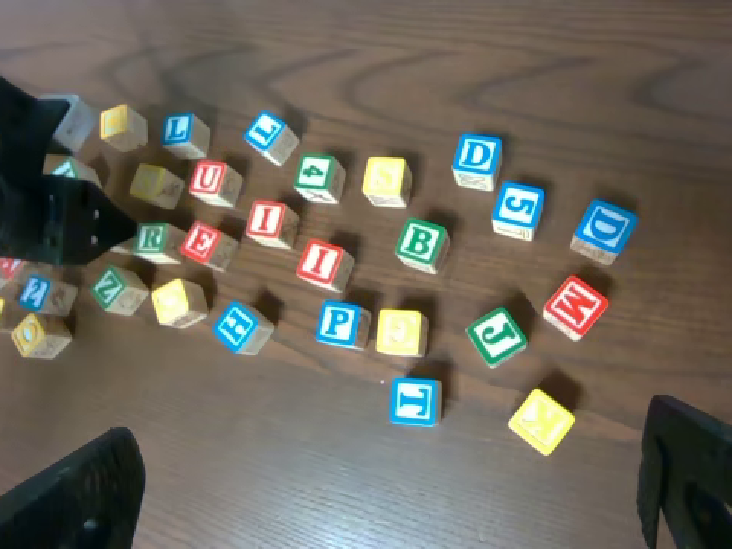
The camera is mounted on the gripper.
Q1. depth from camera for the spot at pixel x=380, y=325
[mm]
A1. 351

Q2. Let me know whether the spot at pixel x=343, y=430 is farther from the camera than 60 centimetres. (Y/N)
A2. N

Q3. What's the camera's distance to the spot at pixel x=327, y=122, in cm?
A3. 44.1

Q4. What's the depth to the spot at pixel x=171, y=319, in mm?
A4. 406

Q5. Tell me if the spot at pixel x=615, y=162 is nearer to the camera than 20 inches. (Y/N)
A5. Y

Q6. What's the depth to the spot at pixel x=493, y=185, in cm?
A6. 36.7

